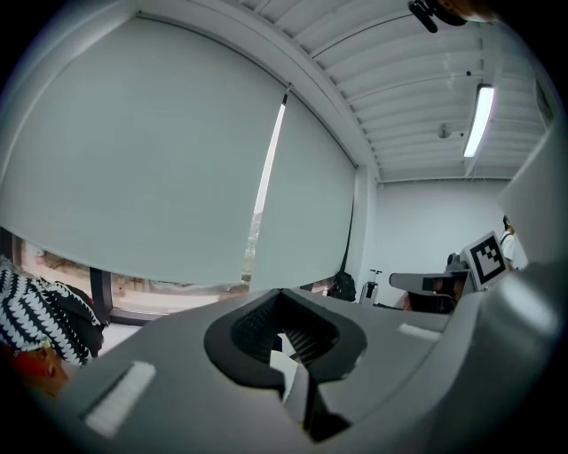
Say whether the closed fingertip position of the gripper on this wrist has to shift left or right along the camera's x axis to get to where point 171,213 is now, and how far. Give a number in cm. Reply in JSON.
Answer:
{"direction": "left", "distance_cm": 53.5}

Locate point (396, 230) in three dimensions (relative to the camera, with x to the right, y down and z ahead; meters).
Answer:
(2.399, 0.139, 2.220)

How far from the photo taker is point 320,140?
4.525 ft

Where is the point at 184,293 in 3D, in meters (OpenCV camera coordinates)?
(-0.617, 0.465, 0.714)

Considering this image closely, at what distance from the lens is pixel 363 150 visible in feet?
5.750

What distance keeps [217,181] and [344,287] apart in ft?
6.325

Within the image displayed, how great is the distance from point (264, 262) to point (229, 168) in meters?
0.660

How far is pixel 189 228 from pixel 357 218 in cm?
221.4

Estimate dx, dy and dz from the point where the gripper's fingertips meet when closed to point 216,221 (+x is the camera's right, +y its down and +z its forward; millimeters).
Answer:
(-357, -65, 602)

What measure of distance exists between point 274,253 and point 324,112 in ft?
5.500

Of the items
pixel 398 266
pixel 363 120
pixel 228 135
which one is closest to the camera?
pixel 228 135

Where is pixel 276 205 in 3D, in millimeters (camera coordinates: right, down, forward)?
(-15, -134, 985)

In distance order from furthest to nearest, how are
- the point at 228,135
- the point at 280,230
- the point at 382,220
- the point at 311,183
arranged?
the point at 382,220 > the point at 311,183 > the point at 280,230 > the point at 228,135

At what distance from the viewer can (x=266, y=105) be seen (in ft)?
2.907

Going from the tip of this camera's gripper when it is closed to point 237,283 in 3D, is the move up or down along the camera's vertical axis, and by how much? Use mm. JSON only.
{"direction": "down", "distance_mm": 327}

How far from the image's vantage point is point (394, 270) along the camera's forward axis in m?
2.068

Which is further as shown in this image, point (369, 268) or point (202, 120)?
point (369, 268)

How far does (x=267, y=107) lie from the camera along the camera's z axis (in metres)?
0.892

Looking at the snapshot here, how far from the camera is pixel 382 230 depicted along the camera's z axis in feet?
7.911

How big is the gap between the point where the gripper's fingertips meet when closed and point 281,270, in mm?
979

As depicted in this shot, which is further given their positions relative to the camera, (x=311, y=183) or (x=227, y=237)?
(x=311, y=183)

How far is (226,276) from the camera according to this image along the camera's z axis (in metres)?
0.745

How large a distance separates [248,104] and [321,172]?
3.197 feet

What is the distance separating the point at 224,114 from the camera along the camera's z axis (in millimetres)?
688

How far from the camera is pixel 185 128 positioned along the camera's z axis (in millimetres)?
559

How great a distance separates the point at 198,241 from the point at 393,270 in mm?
3161

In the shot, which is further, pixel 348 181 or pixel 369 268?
pixel 369 268
